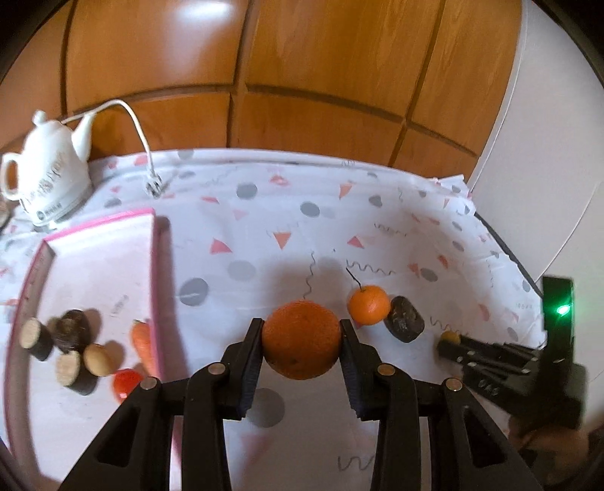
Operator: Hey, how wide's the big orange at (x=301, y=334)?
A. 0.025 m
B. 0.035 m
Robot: B
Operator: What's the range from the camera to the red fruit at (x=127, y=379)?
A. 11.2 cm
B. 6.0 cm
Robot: A
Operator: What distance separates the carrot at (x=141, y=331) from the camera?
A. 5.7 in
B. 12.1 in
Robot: A
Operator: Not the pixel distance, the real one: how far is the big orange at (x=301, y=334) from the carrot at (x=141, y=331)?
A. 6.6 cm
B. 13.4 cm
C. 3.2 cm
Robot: B
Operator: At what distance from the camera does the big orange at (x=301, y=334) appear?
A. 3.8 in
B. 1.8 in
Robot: A
